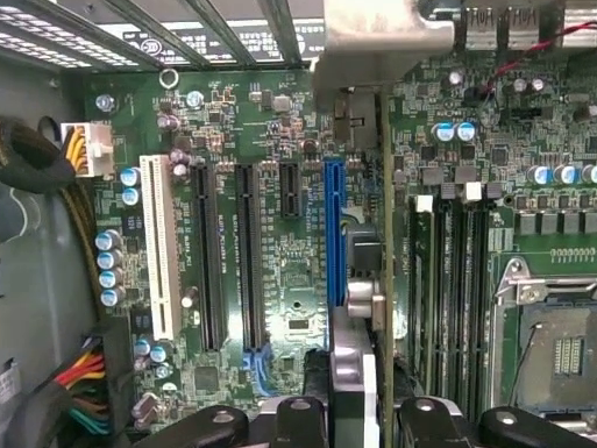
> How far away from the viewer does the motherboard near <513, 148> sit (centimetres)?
20.8 centimeters
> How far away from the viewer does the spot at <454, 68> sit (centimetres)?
20.4 centimeters
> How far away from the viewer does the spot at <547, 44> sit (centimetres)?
18.4 centimeters
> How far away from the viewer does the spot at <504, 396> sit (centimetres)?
22.4 centimeters
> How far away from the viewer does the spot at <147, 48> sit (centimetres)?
17.3 centimeters
